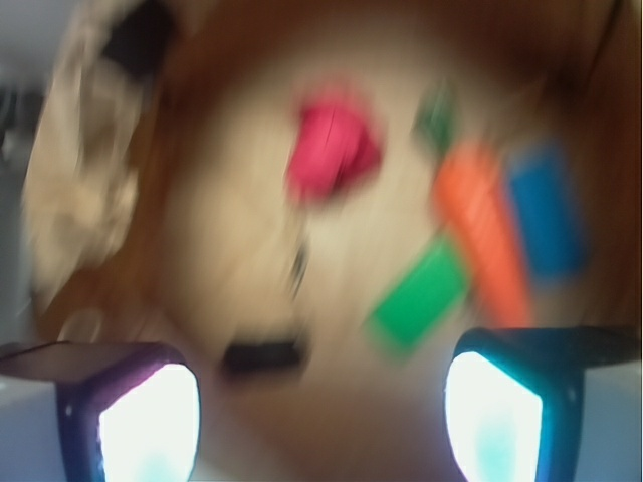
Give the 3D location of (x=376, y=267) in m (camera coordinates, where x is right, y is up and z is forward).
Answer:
(0.037, -0.011, 0.173)

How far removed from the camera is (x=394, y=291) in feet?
0.562

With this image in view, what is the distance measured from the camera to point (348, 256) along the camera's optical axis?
6.89 inches

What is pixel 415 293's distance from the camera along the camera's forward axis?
169 millimetres

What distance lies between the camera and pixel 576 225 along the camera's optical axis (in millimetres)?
154

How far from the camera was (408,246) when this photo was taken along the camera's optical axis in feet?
0.560

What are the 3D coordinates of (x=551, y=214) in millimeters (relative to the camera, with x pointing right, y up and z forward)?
(120, 15, 155)

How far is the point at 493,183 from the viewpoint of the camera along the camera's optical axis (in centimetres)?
15.6

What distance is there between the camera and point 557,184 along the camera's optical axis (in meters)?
0.155

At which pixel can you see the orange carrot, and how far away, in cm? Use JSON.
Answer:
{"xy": [481, 231], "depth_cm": 15.5}

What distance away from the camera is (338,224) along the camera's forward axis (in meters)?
0.176
